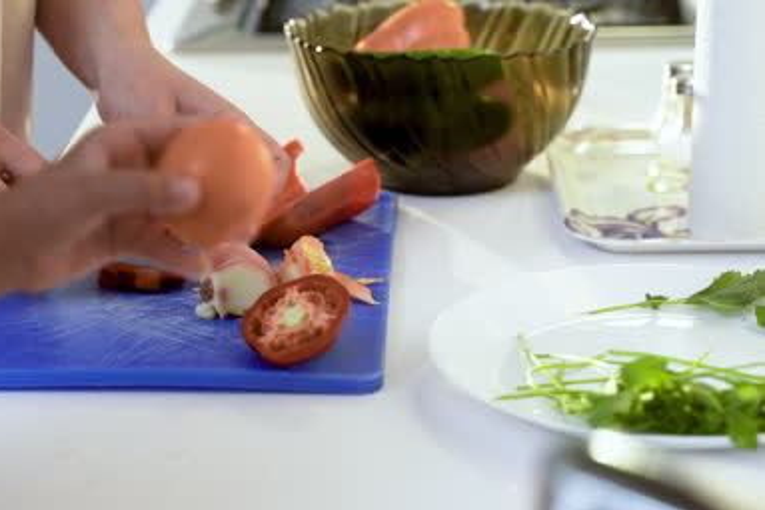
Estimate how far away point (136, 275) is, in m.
1.177
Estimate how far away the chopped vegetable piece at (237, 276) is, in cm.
110.7
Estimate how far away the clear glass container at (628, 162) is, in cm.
144.2
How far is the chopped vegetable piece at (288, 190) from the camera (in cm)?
133.2
